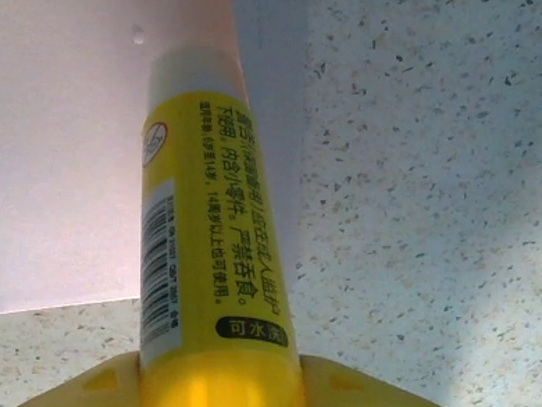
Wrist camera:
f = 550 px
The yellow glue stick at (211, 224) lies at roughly 8.9 cm from the camera.
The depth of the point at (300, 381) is 8.1 cm.
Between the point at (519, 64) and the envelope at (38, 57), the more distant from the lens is the point at (519, 64).
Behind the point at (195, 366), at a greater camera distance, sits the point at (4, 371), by 12.7 cm.
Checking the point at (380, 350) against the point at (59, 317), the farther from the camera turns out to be the point at (380, 350).
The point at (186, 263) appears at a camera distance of 8.4 cm.
